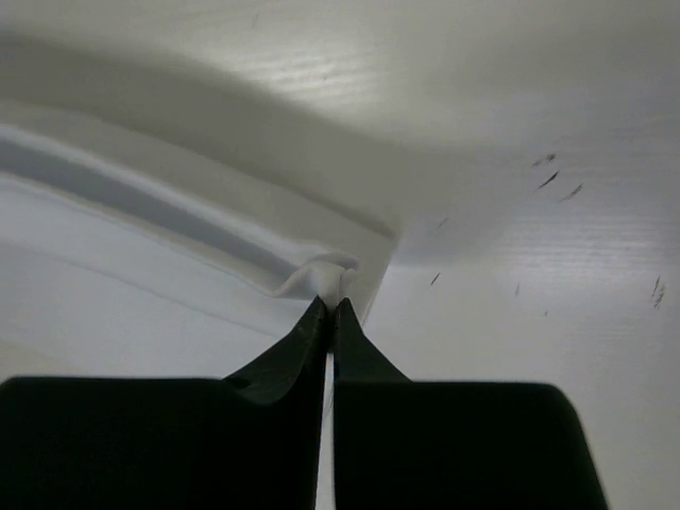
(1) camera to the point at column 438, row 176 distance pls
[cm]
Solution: Its depth is about 21.6 cm.
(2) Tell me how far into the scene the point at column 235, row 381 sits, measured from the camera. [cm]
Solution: Maybe 7.5 cm.
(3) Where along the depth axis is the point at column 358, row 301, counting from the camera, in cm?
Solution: Around 24.9 cm.
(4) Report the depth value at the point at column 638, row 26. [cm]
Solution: Looks like 17.0 cm.
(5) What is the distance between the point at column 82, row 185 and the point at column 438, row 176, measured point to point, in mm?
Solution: 194 mm
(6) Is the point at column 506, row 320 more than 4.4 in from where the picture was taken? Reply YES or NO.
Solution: YES.
